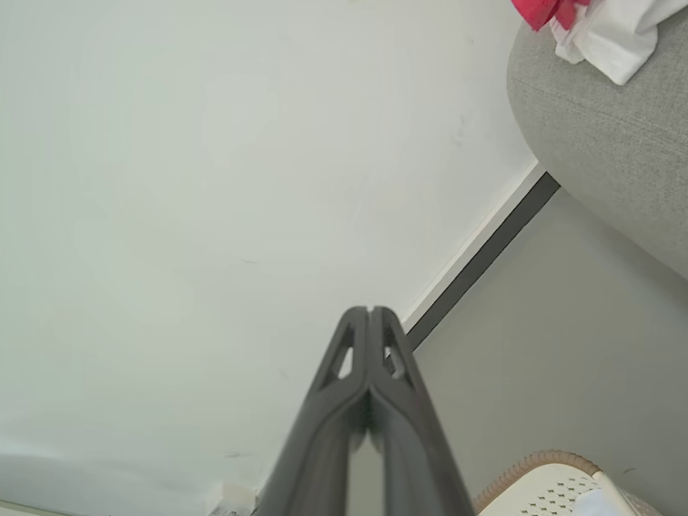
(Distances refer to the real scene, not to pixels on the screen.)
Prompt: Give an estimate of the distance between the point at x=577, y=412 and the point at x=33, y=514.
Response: 95.2 cm

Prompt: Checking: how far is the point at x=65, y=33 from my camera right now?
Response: 57.7 cm

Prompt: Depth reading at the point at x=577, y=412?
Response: 52.3 cm

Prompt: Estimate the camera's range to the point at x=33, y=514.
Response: 79.8 cm

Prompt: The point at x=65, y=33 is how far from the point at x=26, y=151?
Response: 17.3 cm

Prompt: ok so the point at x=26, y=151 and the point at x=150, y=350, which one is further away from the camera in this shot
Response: The point at x=150, y=350

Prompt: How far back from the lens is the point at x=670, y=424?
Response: 42.7 cm

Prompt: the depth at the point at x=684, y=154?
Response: 20.9 cm

